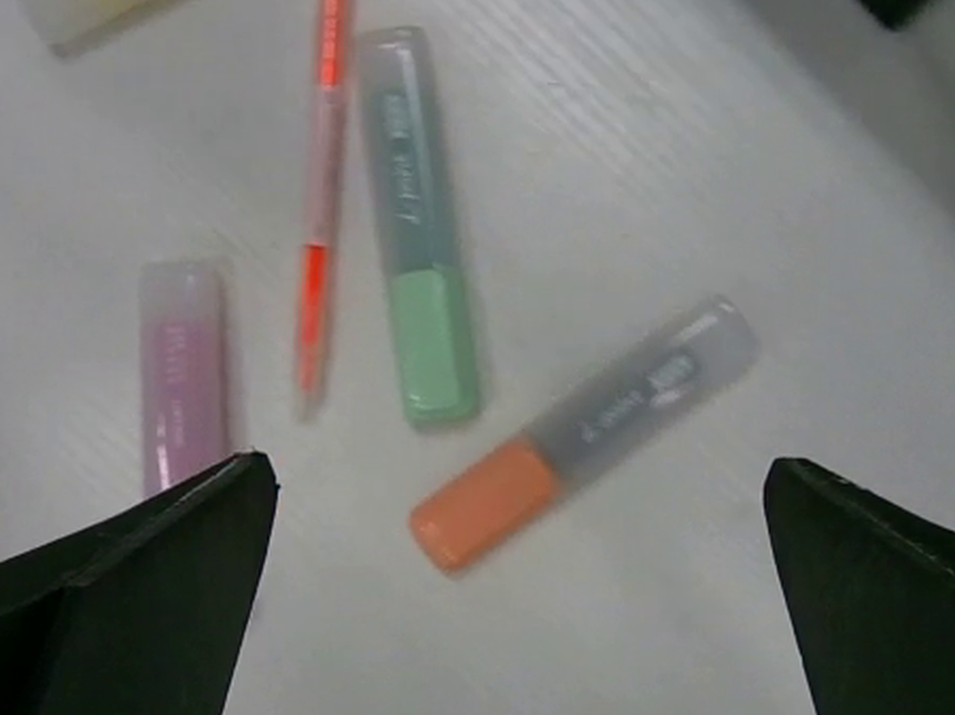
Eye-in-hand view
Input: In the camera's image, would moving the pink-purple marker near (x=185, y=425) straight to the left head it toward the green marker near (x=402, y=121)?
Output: No
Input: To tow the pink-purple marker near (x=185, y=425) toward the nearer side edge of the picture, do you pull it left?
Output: Yes
